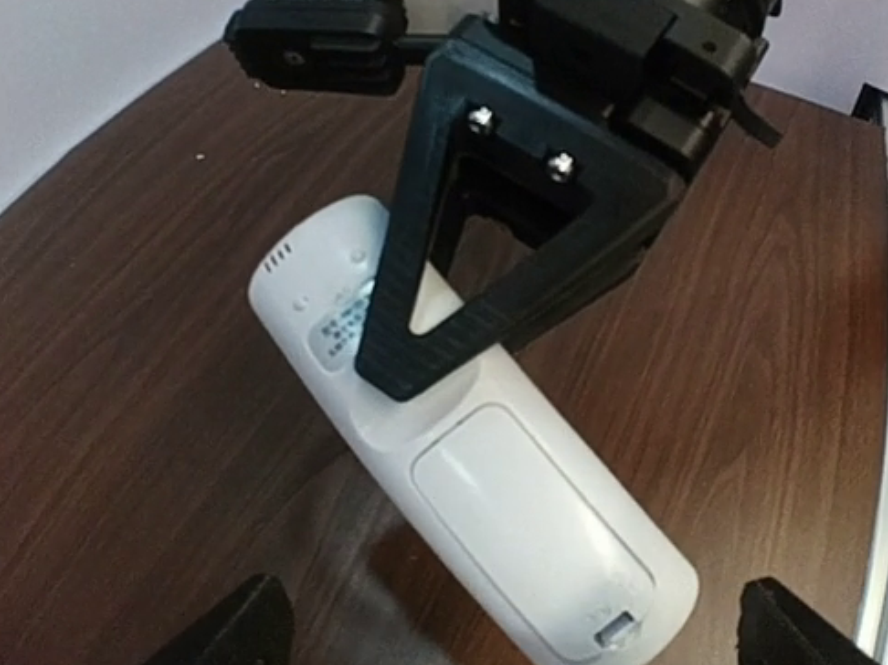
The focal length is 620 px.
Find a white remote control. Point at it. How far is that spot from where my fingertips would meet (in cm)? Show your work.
Where the fingertips would meet: at (513, 616), depth ≈ 9.3 cm
White remote control: at (510, 497), depth ≈ 13.2 cm
Ahead = object depth - fingertip depth = 13.2 - 9.3 = 3.9 cm
Right of the fingertips ≈ 0.0 cm
Down from the fingertips ≈ -0.9 cm
Total distance = √(ahead² + right² + down²) = √(3.9² + 0.0² + (-0.9)²) = 4.0 cm
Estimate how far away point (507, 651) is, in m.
0.240
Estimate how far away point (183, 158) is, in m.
0.463
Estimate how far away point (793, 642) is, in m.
0.071
